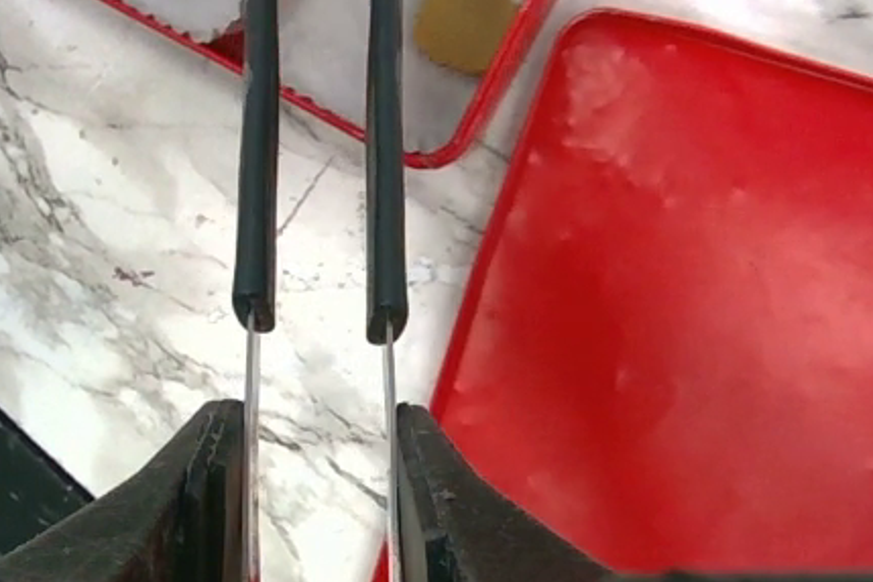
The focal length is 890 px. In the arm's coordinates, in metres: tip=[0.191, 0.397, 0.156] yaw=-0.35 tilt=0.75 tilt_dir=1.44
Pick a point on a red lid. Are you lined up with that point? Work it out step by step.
Red lid: at (831, 346)
Going straight down, the gripper lands at: (426, 303)
Offset right in the image ≈ 0.122 m
Offset up in the image ≈ -0.012 m
Image right, in the arm's axes = (cos(yaw), sin(yaw)) = (cos(-0.35), sin(-0.35)) = (0.939, -0.343)
Image up, in the arm's axes = (-sin(yaw), cos(yaw)) = (0.343, 0.939)
Move = offset right × image right + offset up × image up = 0.122 × (0.939, -0.343) + (-0.012) × (0.343, 0.939) = (0.110, -0.053) m
New position = tip + move = (0.191, 0.397) + (0.110, -0.053) = (0.301, 0.344) m
Distance to move = √(0.110² + (-0.053)²) = 0.122 m
Lined up (within 0.02 m)? 0.122 ≥ 0.02, so no
